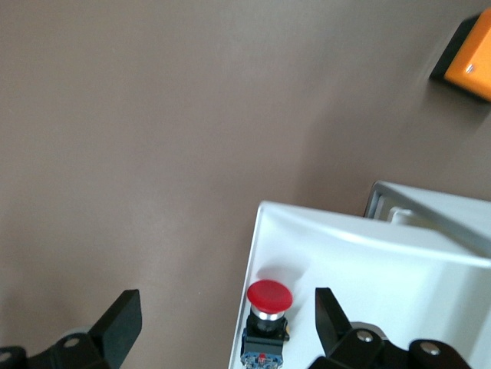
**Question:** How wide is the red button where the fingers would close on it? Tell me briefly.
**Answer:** Around 34 millimetres, I'd say.

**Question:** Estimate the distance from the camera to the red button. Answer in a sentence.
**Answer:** It's roughly 243 millimetres from the lens.

